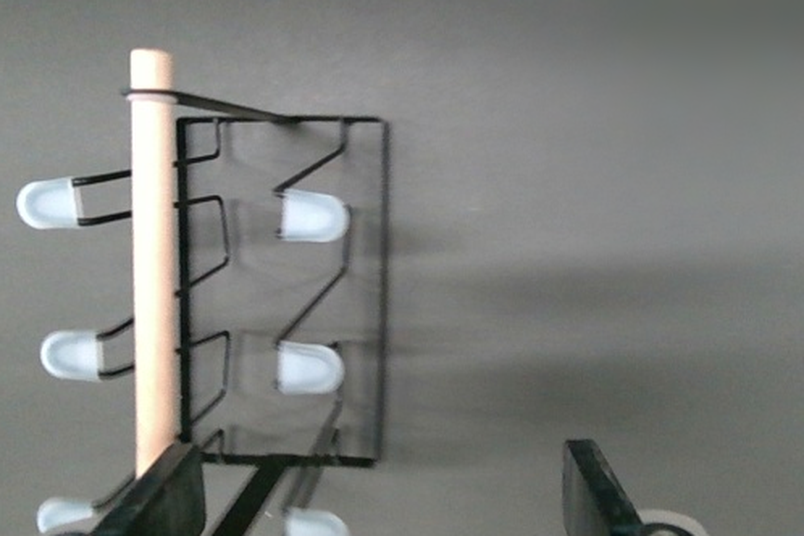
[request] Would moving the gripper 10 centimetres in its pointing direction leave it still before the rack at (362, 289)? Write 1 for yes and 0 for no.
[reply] 1
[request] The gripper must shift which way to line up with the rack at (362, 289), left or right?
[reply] Left
